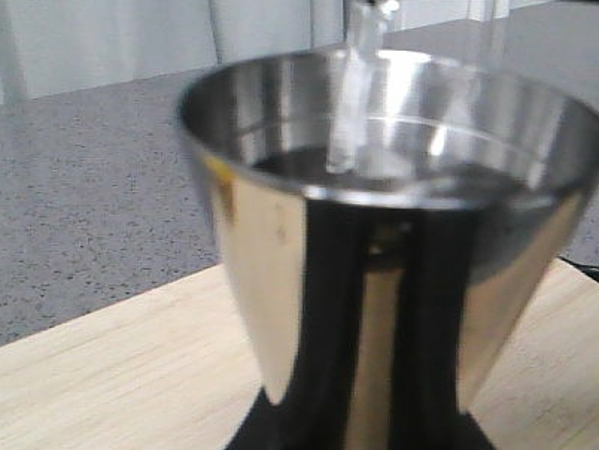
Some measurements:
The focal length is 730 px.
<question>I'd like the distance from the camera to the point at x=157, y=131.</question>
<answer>20.8 in</answer>
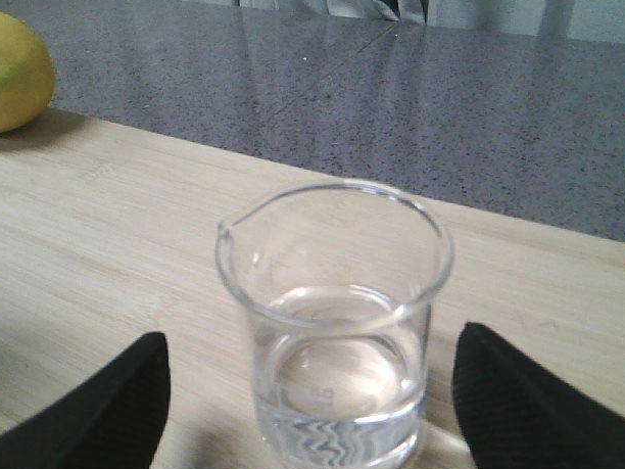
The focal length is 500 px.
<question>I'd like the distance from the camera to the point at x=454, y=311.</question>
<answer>6.5 in</answer>
